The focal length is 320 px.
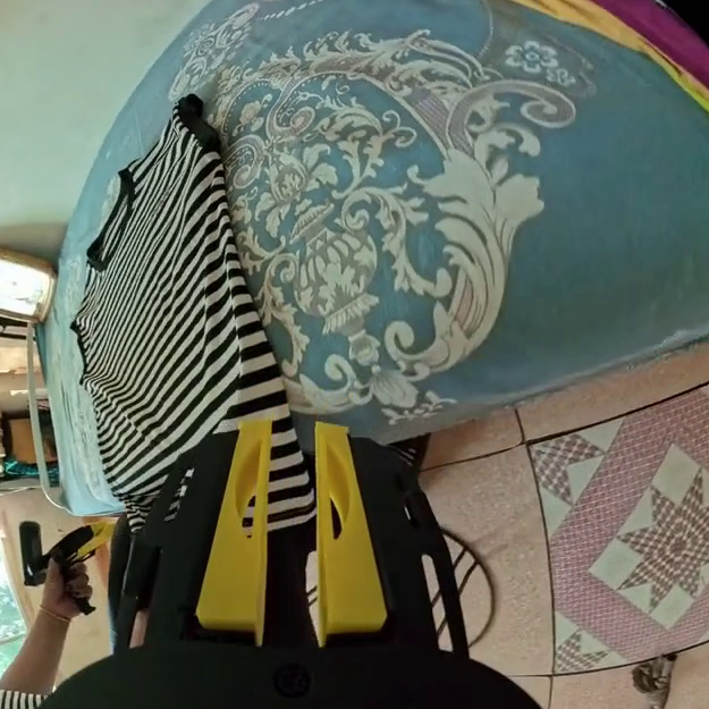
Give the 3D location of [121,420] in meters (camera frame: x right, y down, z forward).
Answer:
(-0.288, 0.069, 0.320)

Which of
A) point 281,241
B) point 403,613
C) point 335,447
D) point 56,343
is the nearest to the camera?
point 403,613

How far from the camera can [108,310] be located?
0.379m

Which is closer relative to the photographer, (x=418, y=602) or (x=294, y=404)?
(x=418, y=602)

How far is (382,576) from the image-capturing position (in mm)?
59

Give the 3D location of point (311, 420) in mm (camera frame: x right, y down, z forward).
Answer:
(-25, 38, 184)

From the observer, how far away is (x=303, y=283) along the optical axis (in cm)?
18.2

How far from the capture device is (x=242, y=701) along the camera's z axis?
0.086 feet

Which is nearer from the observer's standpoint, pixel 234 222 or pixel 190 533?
pixel 190 533

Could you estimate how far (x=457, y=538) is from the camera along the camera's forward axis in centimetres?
50.4

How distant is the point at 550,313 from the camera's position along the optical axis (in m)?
0.122

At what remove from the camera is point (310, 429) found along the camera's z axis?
0.189 m

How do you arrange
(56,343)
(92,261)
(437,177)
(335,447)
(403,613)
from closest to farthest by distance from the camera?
(403,613), (335,447), (437,177), (92,261), (56,343)

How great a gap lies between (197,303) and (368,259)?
148mm

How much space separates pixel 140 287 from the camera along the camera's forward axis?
0.312 metres

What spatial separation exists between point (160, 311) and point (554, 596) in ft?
2.381

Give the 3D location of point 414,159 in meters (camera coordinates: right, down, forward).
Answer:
(0.033, -0.099, 0.149)

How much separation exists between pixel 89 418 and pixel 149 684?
0.623 m

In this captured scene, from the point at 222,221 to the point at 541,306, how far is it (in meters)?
0.216

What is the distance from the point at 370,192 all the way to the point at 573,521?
54.5 centimetres

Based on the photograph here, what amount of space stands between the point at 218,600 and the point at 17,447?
2320 millimetres

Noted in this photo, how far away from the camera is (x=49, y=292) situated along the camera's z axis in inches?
27.51

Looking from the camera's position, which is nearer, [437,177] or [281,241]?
[437,177]
